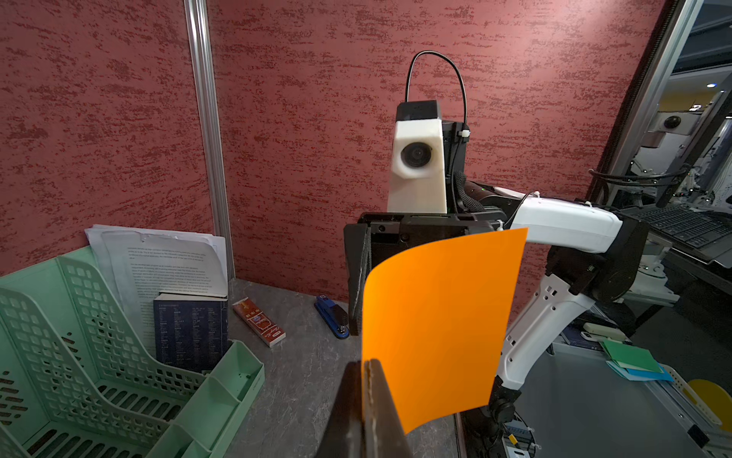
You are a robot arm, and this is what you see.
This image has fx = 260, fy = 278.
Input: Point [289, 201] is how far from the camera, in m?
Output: 0.781 m
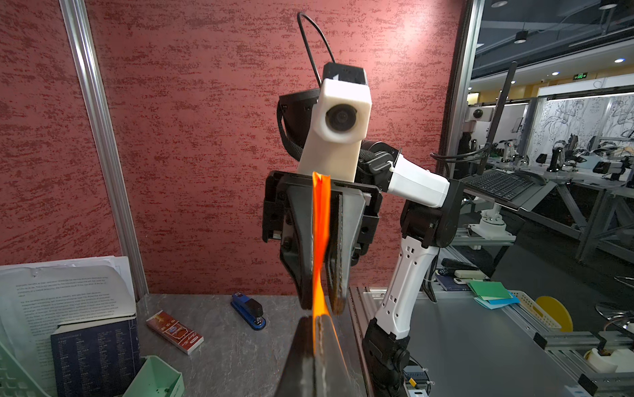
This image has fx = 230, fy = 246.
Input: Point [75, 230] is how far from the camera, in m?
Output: 0.587 m
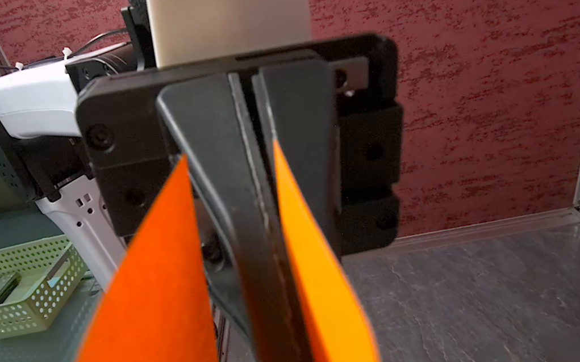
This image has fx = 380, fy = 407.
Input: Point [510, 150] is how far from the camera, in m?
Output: 0.754 m
